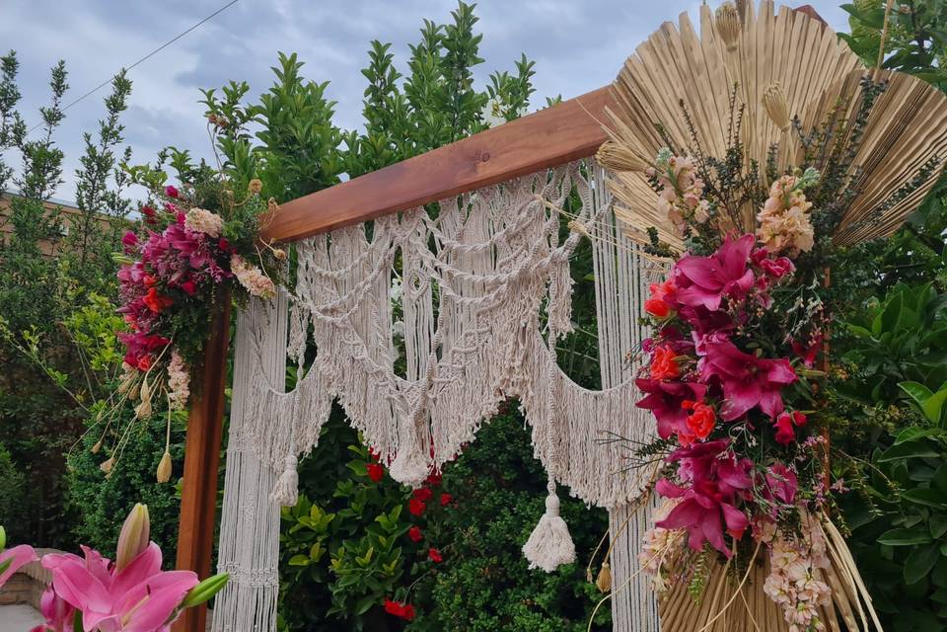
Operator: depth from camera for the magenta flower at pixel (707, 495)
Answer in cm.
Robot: 154
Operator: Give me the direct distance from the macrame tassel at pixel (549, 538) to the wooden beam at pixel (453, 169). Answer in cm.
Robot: 87
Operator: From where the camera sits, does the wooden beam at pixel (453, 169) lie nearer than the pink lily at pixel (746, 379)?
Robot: no
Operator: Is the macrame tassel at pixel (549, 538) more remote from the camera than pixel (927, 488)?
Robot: yes
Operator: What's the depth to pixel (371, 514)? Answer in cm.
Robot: 329
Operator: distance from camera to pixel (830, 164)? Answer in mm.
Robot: 1573
